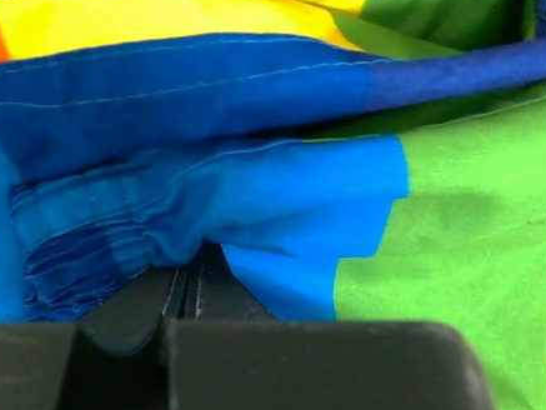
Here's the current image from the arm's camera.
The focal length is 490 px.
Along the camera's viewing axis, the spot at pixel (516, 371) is 0.166 metres out.
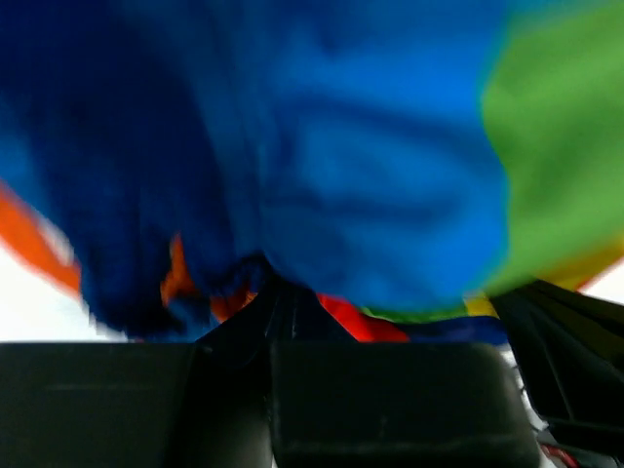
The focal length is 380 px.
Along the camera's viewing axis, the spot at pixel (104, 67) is 0.091 metres out.
